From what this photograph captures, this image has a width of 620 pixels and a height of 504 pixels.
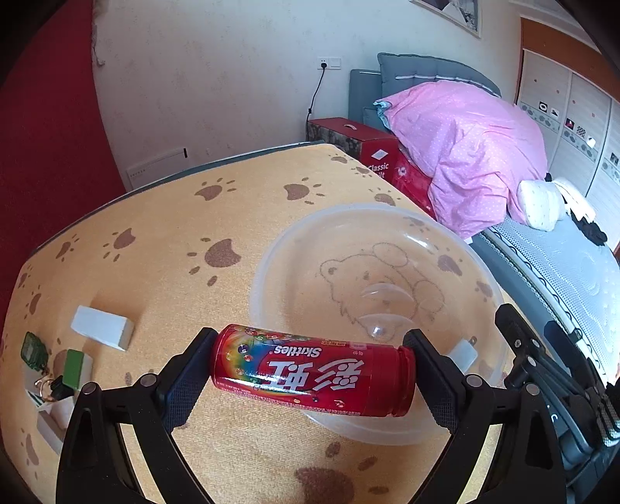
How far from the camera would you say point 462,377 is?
67 mm

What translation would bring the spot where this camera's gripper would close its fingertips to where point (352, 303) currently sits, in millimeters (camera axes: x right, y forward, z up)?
(38, 78, -1)

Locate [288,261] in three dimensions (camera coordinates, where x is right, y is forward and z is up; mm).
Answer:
(-20, 217, 2)

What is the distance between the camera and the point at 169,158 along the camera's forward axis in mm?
1163

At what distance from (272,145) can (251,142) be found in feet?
0.466

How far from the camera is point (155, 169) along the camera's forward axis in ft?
3.818

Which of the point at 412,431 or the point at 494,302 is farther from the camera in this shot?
the point at 494,302

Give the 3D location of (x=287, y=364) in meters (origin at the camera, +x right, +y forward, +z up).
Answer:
(-0.009, 0.091, -0.041)

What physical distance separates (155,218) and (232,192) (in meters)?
0.121

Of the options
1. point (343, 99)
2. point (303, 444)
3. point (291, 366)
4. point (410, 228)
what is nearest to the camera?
point (291, 366)

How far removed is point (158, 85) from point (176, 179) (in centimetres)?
112.5

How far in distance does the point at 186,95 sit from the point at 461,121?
56.18 inches

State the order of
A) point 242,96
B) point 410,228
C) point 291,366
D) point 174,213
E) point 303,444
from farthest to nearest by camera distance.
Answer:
point 242,96 > point 174,213 > point 410,228 > point 303,444 > point 291,366

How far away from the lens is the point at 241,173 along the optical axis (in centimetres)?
36.4

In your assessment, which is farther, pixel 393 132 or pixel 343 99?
pixel 343 99

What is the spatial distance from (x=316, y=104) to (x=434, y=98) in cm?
75.6

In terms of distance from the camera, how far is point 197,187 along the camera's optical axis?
337 millimetres

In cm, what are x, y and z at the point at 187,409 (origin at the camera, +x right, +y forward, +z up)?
(-4.7, 7.0, -5.6)

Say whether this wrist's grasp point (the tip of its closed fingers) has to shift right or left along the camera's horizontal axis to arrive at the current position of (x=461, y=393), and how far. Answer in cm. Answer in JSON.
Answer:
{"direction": "right", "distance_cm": 5.1}

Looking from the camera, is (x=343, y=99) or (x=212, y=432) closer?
(x=212, y=432)

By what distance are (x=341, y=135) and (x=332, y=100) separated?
1.578ft

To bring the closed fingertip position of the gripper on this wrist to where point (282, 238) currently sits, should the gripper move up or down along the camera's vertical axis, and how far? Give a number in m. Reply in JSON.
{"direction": "up", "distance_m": 0.057}

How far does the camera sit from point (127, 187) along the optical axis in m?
1.128

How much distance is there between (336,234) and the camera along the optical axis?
25.9cm

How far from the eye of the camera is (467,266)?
0.786ft

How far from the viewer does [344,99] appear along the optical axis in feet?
4.412

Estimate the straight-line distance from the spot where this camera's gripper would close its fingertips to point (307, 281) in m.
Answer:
0.095
